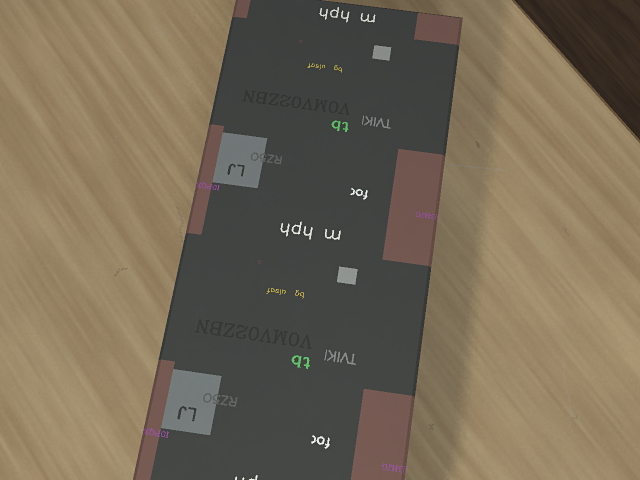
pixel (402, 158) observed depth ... 0.33m
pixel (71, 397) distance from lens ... 0.40m
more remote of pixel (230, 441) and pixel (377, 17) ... pixel (377, 17)
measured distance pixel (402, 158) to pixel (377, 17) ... 0.04m
